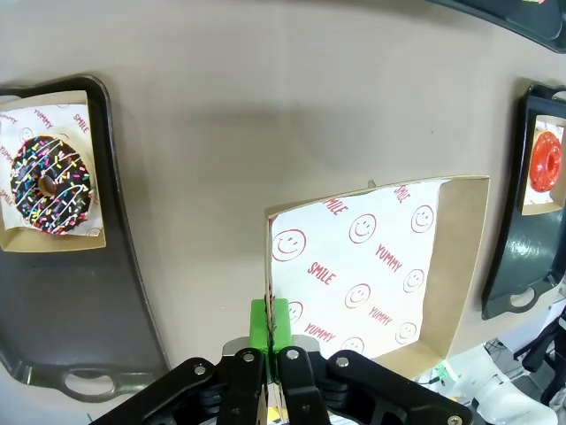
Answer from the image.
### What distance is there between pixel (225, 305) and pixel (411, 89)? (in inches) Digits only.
12.9

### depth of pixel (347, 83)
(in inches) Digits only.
11.8

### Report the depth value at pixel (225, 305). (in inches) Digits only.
14.5

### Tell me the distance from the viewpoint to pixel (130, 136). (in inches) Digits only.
10.9

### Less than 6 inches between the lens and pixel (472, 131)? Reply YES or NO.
NO.

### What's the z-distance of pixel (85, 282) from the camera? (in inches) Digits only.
12.4

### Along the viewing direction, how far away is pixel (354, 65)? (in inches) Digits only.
11.6

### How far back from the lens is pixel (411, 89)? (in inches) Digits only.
12.4

